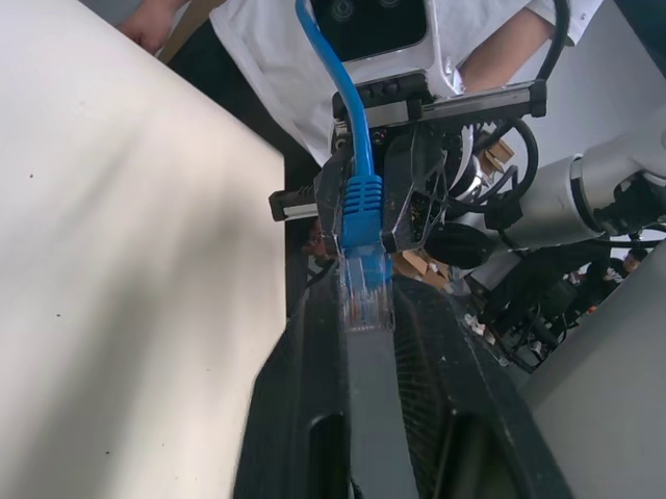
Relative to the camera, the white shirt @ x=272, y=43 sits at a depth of 0.642 m.
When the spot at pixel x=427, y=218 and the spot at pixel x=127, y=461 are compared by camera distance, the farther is the spot at pixel x=127, y=461.
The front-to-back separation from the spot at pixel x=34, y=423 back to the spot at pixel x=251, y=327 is 0.124 m.
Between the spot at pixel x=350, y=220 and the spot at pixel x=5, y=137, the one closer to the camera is the spot at pixel x=350, y=220.
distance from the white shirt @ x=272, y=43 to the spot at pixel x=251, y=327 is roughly 0.530 m
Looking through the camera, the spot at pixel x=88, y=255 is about 0.225 m away.
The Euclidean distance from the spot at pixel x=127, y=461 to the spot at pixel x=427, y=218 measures 0.154 m.
